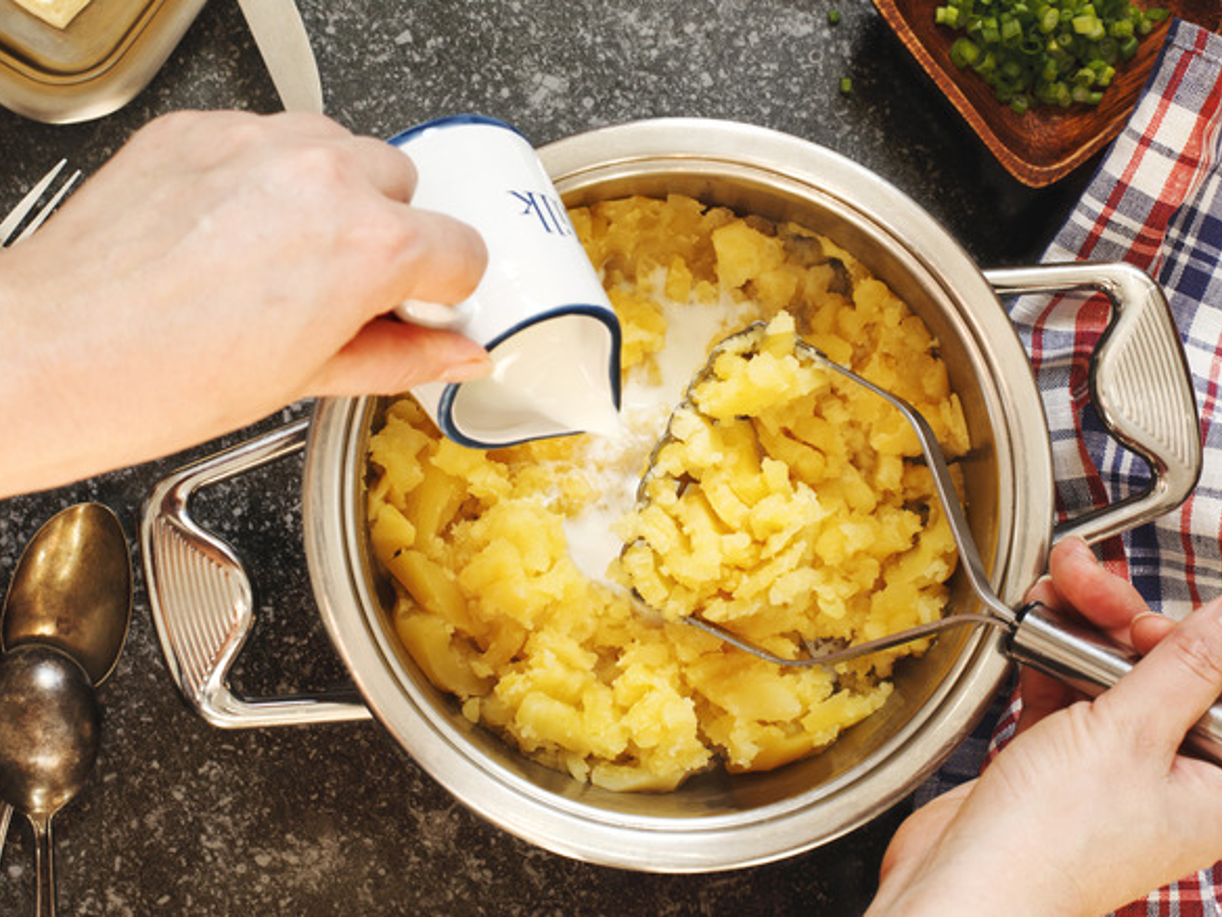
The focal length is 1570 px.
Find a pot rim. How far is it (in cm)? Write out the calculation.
Pixel: (812, 804)
Edges: (480, 811), (951, 239)
Size in the image = sqrt((951 - 480)^2 + (811 - 239)^2) = 741 px
Actual size: about 23.6 cm
Depth = focal length * actual size / size in the image = 1570 * 23.6 / 741 = 50.0 cm
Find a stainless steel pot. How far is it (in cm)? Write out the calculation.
Pixel: (921, 689)
Edges: (210, 714), (1172, 346)
Size in the image = sqrt((1172 - 210)^2 + (714 - 346)^2) = 1030 px
Actual size: about 33.1 cm
Depth = focal length * actual size / size in the image = 1570 * 33.1 / 1030 = 50.5 cm
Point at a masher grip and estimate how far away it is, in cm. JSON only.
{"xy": [1216, 725], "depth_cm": 43.4}
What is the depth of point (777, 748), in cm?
52.6
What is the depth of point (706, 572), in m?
0.518
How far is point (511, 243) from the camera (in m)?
0.430
